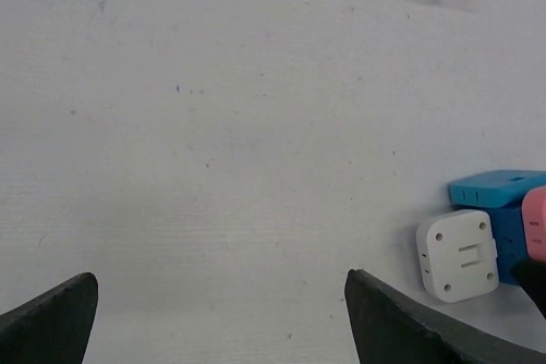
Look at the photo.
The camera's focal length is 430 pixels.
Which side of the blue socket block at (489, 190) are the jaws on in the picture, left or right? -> Left
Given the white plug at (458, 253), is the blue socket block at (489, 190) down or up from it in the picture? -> Up
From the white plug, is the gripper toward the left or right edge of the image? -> Left
